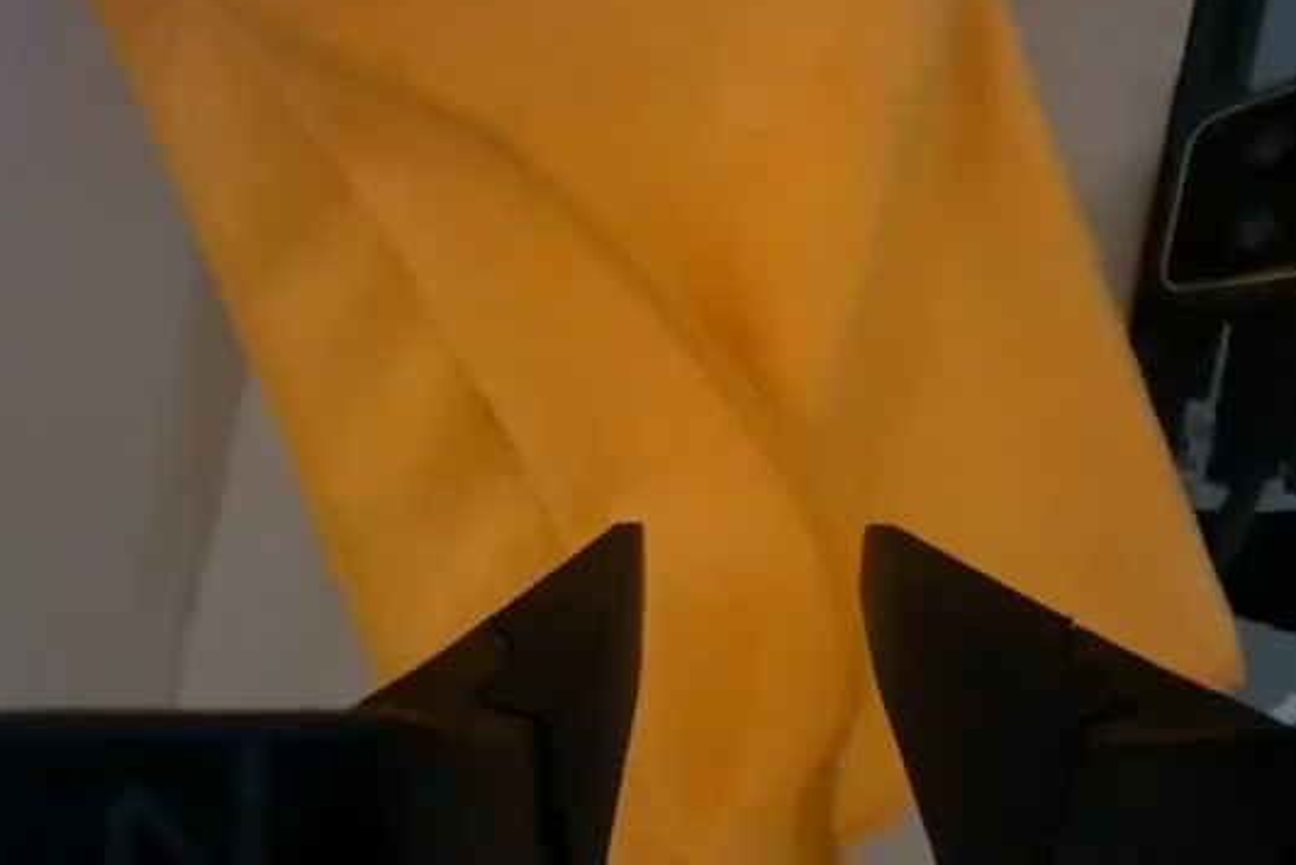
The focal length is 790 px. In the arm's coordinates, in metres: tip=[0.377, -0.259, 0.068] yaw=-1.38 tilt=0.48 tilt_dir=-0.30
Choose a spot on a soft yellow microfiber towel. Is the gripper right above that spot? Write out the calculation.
Soft yellow microfiber towel: at (644, 235)
Going straight down, the gripper lands at: (689, 547)
Error right in the picture ≈ -0.009 m
Error up in the picture ≈ 0.064 m
Picture right, in the arm's axes = (cos(yaw), sin(yaw)) = (cos(-1.38), sin(-1.38)) = (0.190, -0.982)
Picture up, in the arm's axes = (-sin(yaw), cos(yaw)) = (0.982, 0.190)
Move = error right × picture right + error up × picture up = -0.009 × (0.190, -0.982) + 0.064 × (0.982, 0.190) = (0.061, 0.021) m
Target = tip + move = (0.377, -0.259) + (0.061, 0.021) = (0.438, -0.238) m
Distance to move = √(0.061² + 0.021²) = 0.065 m
Lined up (within 0.02 m)? 0.065 ≥ 0.02, so no
